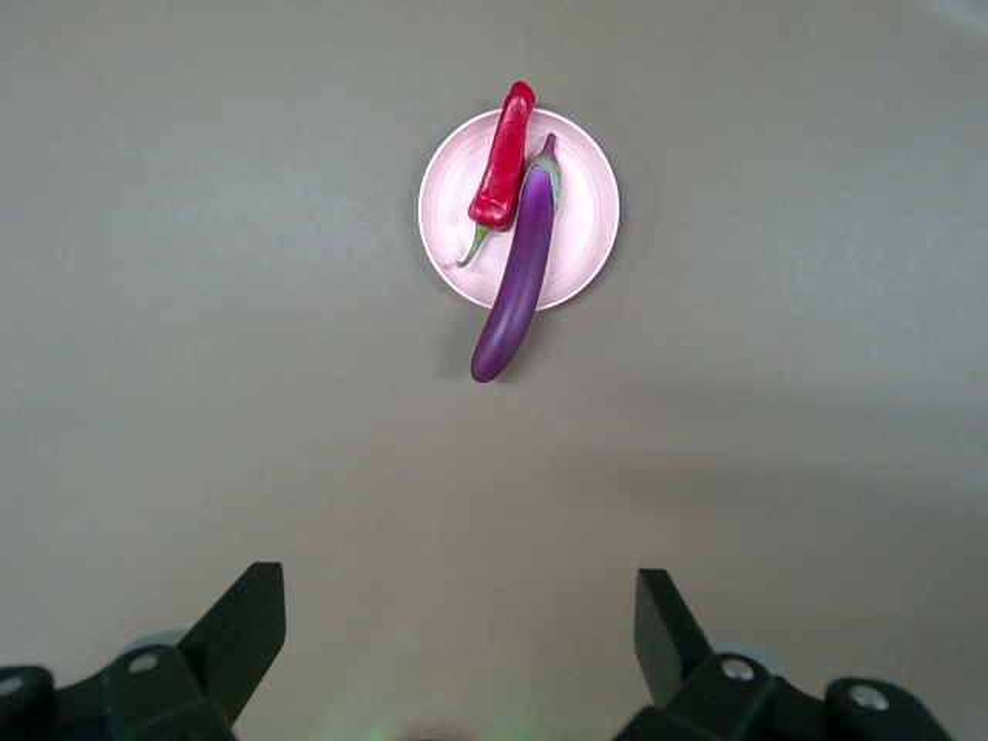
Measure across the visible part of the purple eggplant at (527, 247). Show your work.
True size: about 22.9 cm
Edges: (490, 380), (554, 156)
Size in the image = sqrt((554 - 490)^2 + (380 - 156)^2) = 233 px
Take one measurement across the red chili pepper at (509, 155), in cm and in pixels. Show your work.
True size: about 15.4 cm
Edges: (480, 247), (531, 90)
Size in the image = sqrt((531 - 480)^2 + (247 - 90)^2) = 165 px
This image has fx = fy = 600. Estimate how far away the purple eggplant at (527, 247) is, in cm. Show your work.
Distance from the camera = focal length * true size / size in the image = 600 * 22.9 / 233 = 59.0 cm
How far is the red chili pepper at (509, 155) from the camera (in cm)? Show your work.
Distance from the camera = focal length * true size / size in the image = 600 * 15.4 / 165 = 56.0 cm
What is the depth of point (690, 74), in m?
0.592
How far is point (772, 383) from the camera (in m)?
0.627
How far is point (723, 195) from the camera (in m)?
0.605
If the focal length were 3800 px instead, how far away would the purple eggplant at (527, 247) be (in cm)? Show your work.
Distance from the camera = focal length * true size / size in the image = 3800 * 22.9 / 233 = 373.5 cm
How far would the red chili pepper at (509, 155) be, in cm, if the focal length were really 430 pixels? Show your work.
Distance from the camera = focal length * true size / size in the image = 430 * 15.4 / 165 = 40.1 cm
